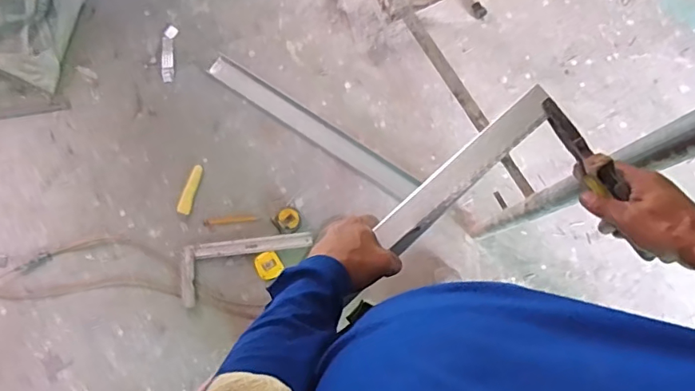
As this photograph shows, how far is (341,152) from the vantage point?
135.6 cm

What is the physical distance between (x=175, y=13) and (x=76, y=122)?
40.2 centimetres

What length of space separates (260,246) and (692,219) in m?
1.00

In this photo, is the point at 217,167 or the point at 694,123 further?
the point at 217,167

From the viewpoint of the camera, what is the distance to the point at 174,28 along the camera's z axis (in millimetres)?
1431

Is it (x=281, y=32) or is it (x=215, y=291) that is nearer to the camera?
(x=215, y=291)

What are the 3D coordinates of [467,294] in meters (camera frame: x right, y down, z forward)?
(0.079, 0.065, 0.336)

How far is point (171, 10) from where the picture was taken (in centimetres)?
144.0

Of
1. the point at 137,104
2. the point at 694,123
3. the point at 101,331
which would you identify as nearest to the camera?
the point at 694,123

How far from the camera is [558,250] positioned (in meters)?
1.33

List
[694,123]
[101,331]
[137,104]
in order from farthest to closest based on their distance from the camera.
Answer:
[137,104], [101,331], [694,123]

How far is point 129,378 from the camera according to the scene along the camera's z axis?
4.100 feet

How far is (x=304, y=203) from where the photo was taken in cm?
135.4

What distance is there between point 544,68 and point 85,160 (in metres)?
1.26

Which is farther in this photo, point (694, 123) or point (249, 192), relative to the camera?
point (249, 192)

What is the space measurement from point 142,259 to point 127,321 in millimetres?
154

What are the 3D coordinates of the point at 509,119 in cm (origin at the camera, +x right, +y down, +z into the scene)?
(17.3, -8.2, 54.9)

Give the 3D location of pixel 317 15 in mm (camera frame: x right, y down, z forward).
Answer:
(-83, -502, 1430)

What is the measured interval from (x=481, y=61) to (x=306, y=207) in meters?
0.61

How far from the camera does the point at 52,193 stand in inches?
52.72

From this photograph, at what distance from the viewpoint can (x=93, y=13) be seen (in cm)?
144.2

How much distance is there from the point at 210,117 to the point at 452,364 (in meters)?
1.22

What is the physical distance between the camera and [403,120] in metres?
1.38
